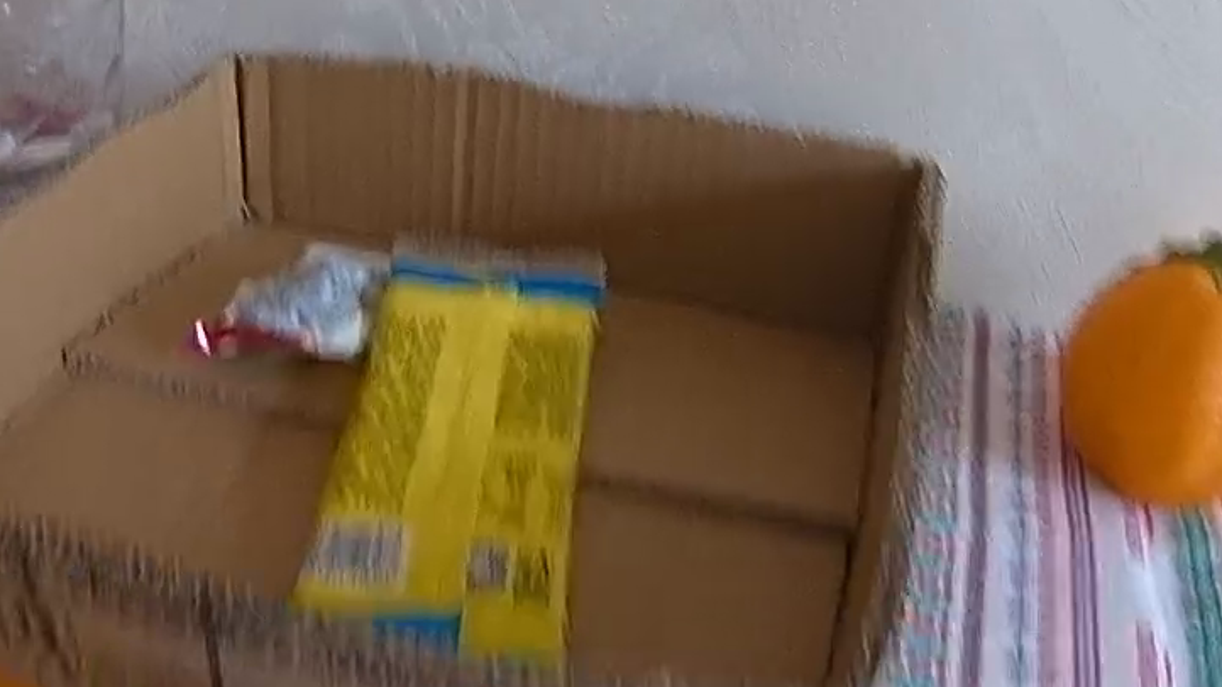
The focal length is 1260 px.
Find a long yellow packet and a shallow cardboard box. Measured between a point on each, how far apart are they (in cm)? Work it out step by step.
Long yellow packet: pixel (445, 510), depth ≈ 31.4 cm
Shallow cardboard box: pixel (22, 472), depth ≈ 34.8 cm
Offset in the image plane ≈ 12.3 cm
Depth offset = 34.8 − 31.4 = 3.4 cm
Straight-line distance = √(offset in the image plane² + depth offset²) = √(12.3² + 3.4²) = 12.8 cm
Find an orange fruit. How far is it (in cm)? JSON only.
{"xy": [1180, 366], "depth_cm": 33.9}
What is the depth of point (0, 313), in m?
0.348
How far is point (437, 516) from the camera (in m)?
0.312
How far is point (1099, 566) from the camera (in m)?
0.349
